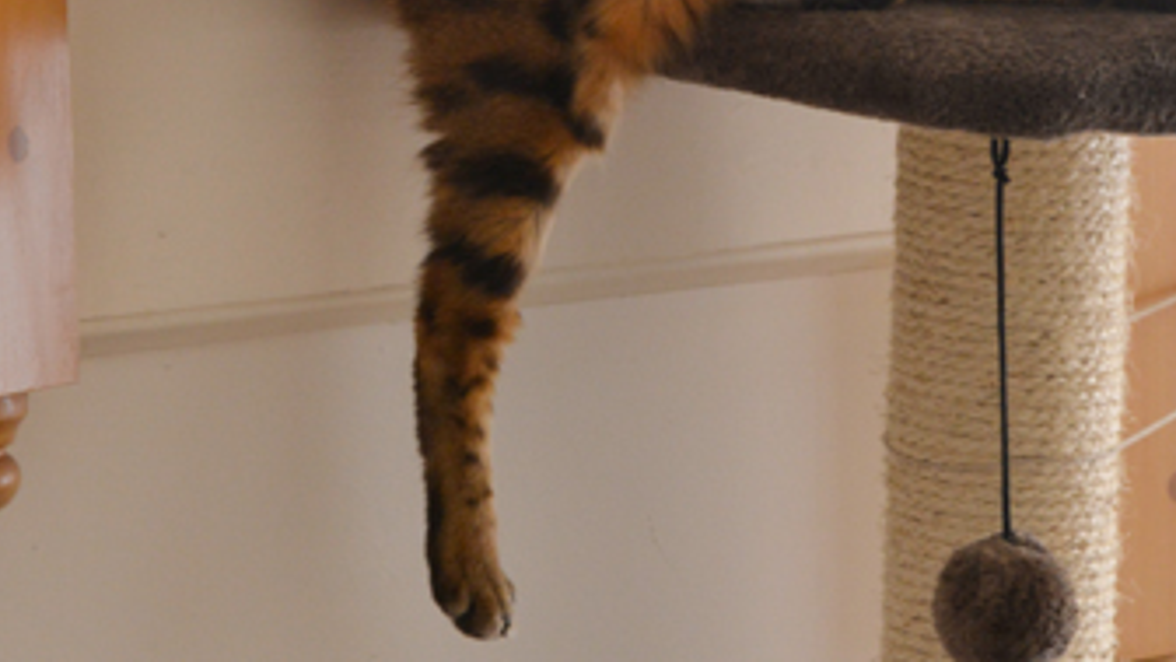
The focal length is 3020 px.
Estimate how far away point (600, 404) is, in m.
1.471
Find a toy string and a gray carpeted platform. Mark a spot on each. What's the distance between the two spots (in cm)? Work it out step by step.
Toy string: at (999, 345), depth: about 132.5 cm
Gray carpeted platform: at (1135, 64), depth: about 108.9 cm
Offset in the image plane: about 12.1 cm
Depth offset = 132.5 - 108.9 = 23.6 cm
Total distance = sqrt(offset in the image plane^2 + depth offset^2) = sqrt(12.1^2 + 23.6^2) = 26.5 cm
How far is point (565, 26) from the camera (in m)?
1.208
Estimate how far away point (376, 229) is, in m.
1.407
